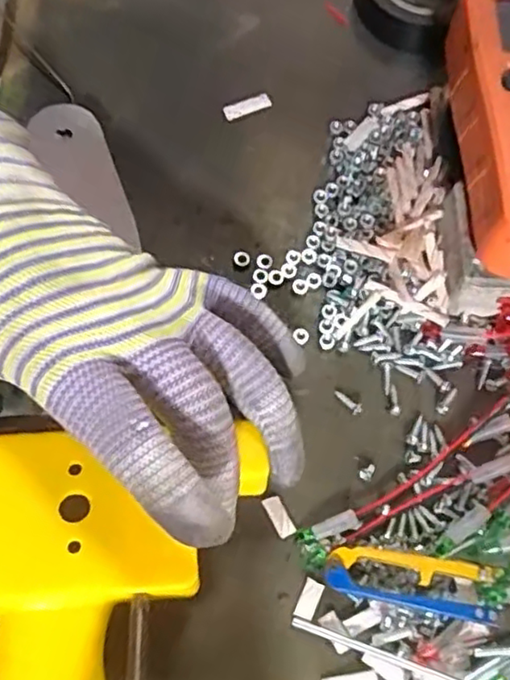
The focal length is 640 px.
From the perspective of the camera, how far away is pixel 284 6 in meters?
0.366

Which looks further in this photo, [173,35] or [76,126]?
[173,35]

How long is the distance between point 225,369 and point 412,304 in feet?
0.343

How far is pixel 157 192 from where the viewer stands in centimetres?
31.2

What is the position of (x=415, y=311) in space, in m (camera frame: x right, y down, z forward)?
(0.071, -0.011, 0.286)

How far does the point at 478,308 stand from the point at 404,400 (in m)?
0.052

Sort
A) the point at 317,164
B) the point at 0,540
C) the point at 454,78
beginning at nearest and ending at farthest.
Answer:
the point at 0,540
the point at 454,78
the point at 317,164

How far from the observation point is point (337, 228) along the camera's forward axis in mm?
307

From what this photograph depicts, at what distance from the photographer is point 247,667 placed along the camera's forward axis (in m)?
0.235

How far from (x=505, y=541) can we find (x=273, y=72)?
0.255 m

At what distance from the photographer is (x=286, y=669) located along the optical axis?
9.25 inches

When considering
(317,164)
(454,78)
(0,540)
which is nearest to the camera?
(0,540)

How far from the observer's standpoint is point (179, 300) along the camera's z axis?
0.748ft

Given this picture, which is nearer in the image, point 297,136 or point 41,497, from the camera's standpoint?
point 41,497

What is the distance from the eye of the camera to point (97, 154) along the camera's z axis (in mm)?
306

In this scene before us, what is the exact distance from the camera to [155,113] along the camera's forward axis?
1.094 ft

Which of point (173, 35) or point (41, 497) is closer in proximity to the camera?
point (41, 497)

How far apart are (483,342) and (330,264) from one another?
0.251 ft

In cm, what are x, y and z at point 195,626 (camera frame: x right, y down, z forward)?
(-2.3, 11.4, 24.0)

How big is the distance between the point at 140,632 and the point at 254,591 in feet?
0.201

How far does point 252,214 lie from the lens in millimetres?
313

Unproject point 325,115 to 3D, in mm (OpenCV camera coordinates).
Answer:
(35, -110, 338)

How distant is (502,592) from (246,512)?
0.337ft
